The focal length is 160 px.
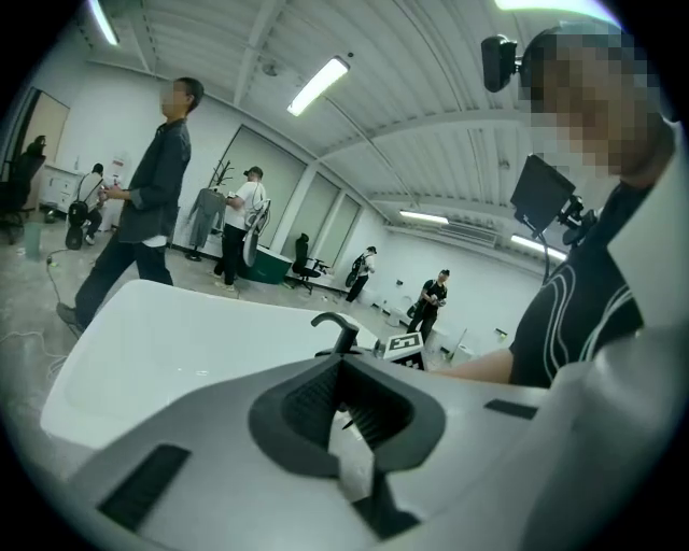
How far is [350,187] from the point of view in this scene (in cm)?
360.0

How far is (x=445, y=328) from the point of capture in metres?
3.279

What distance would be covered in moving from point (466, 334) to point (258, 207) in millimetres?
4427

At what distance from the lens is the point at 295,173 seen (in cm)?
284.4

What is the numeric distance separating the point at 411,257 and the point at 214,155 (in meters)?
4.800

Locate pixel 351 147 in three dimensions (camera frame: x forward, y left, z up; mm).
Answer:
(2093, -147, 1955)

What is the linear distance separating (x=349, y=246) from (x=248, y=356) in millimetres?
3682

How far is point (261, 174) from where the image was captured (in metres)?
1.725

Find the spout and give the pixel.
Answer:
(345,336)

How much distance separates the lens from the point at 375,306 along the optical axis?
4.605 meters

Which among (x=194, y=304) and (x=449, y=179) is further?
(x=449, y=179)

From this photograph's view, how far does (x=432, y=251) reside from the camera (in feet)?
12.548

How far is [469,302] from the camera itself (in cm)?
302.6

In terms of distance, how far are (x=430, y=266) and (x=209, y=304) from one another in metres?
4.288

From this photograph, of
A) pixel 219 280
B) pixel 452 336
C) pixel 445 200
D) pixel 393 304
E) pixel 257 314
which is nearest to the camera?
pixel 257 314

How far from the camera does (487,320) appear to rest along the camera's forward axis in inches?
106.65

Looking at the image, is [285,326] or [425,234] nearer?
[285,326]

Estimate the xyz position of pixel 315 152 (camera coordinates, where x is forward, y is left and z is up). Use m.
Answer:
(2.625, 0.491, 2.355)
